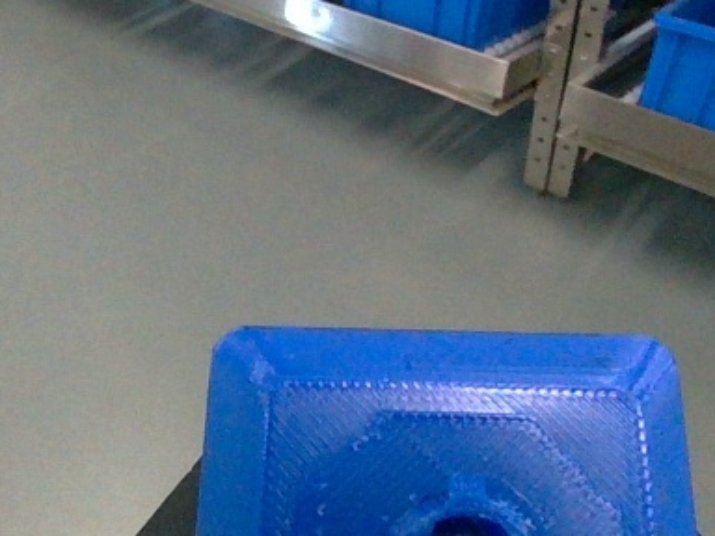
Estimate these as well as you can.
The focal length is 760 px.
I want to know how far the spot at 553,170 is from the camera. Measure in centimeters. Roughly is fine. 158 cm
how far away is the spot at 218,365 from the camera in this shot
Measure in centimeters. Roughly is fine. 7 cm
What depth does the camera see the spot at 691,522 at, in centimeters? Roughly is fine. 7 cm
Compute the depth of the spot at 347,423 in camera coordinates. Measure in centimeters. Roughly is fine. 7 cm
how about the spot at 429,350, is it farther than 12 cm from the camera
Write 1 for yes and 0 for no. 0
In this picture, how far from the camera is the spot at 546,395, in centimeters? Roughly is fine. 7 cm
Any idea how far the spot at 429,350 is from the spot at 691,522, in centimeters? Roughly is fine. 3 cm
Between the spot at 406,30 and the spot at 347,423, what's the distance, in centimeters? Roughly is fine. 145 cm
